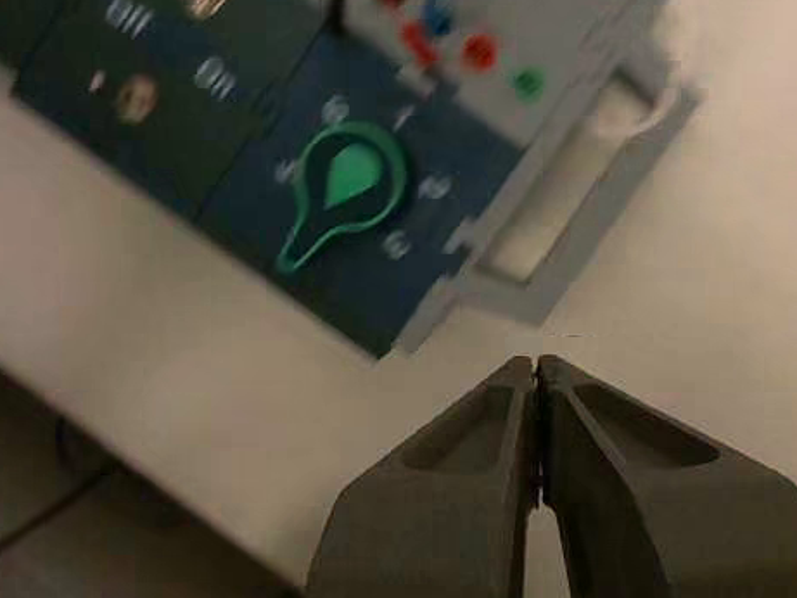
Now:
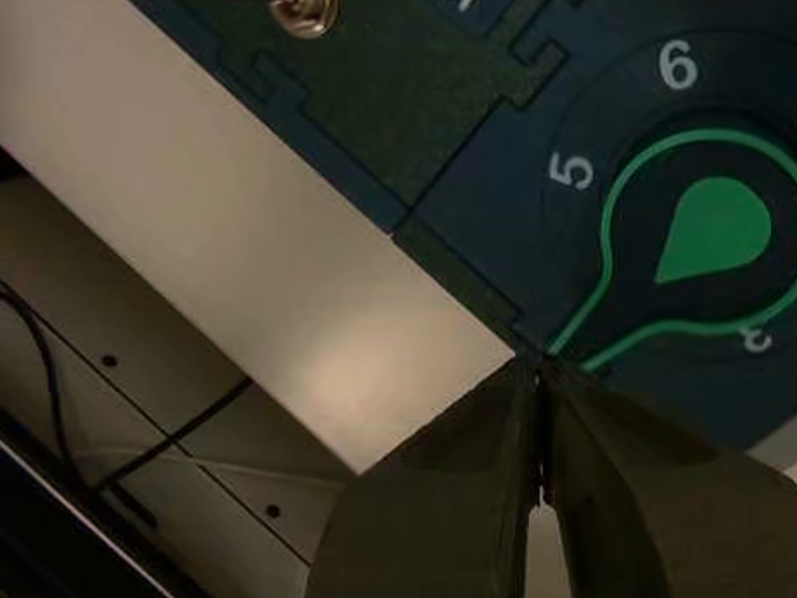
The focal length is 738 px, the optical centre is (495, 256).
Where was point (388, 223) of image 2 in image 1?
[190, 216]
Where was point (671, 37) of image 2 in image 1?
[333, 94]
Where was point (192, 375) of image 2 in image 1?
[18, 504]
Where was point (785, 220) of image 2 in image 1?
[384, 163]
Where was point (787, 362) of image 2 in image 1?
[416, 259]
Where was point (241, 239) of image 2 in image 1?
[81, 308]
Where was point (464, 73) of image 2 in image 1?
[228, 125]
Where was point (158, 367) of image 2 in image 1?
out of view
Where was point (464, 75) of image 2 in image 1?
[228, 126]
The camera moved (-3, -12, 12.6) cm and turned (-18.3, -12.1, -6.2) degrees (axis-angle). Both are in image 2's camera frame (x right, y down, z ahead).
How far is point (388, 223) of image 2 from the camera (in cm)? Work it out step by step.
Same point in image 1: (190, 216)
Lens distortion: small
Corrected for the turn = (190, 216) rotated by (18.3, 12.1, 6.2) degrees = (364, -49)
Parallax in y = -49 - 223 = -272 px
Pixels from centre = -49 - 256 = -305 px
Depth = (focal length * move down - pixels from centre * move ahead) / parallax = (738 * (-12) - (-305) * 12.6) / (-272) = (-8856 - (-3843)) / (-272) = -5013 / (-272) = 18.4 cm
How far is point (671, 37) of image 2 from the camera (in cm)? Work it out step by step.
Same point in image 1: (333, 94)
Lens distortion: small
Corrected for the turn = (333, 94) rotated by (18.3, 12.1, 6.2) degrees = (516, -185)
Parallax in y = -185 - 37 = -222 px
Pixels from centre = -185 - 256 = -441 px
Depth = (focal length * move down - pixels from centre * move ahead) / parallax = (738 * (-12) - (-441) * 12.6) / (-222) = (-8856 - (-5556.6)) / (-222) = -3299.4 / (-222) = 14.9 cm
